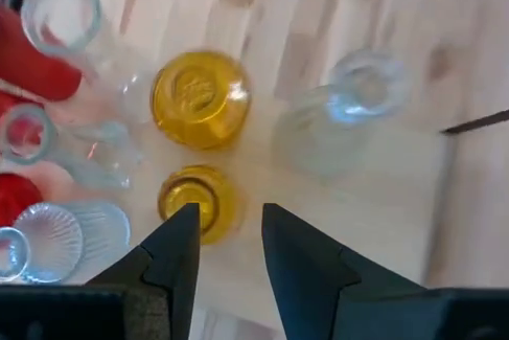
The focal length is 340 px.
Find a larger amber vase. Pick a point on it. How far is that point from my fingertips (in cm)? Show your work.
Where the fingertips would meet: pixel (236, 219), depth ≈ 11.0 cm
Larger amber vase: pixel (202, 98), depth ≈ 21.8 cm
Ahead = object depth - fingertip depth = 21.8 - 11.0 = 10.8 cm
Right of the fingertips ≈ -1.2 cm
Down from the fingertips ≈ -5.8 cm
Total distance = sqrt(ahead^2 + right^2 + down^2) = sqrt(10.8^2 + (-1.2)^2 + (-5.8)^2) = 12.3 cm
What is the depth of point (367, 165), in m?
0.291
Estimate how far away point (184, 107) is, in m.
0.219
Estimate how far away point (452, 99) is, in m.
0.330
